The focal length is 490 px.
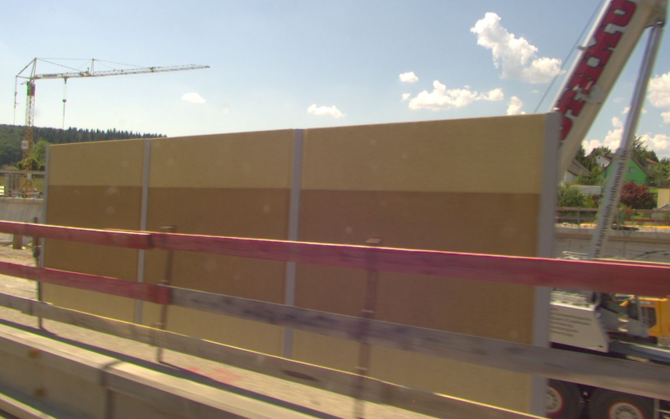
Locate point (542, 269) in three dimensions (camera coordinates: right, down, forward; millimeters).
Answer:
(3295, 905, 7772)

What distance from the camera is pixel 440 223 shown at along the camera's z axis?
8643 millimetres

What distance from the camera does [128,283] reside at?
43.8 ft

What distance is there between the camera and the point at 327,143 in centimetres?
994

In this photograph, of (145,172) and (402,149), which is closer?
(402,149)

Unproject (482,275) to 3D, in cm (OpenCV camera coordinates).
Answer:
(248, 107, 825)

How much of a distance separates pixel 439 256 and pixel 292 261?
328 centimetres

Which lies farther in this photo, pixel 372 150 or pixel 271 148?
pixel 271 148

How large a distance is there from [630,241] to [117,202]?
2476cm

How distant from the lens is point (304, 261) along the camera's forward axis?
402 inches

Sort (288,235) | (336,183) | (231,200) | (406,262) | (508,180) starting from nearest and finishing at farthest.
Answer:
(508,180) → (406,262) → (336,183) → (288,235) → (231,200)

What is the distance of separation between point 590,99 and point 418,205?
6.26 meters

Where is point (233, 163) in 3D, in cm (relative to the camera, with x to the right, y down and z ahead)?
(-237, -104, 1130)

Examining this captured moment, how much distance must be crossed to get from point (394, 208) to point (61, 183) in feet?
37.5

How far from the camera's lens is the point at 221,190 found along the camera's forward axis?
1152 cm

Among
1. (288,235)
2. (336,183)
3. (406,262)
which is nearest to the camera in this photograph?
(406,262)

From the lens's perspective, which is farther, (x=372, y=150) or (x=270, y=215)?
(x=270, y=215)

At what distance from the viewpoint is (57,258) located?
1526cm

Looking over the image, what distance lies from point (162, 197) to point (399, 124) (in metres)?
6.84

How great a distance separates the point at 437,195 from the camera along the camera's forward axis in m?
8.65

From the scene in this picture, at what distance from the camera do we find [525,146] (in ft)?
25.9

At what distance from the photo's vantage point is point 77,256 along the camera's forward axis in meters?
14.7

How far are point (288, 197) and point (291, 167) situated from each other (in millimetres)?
625
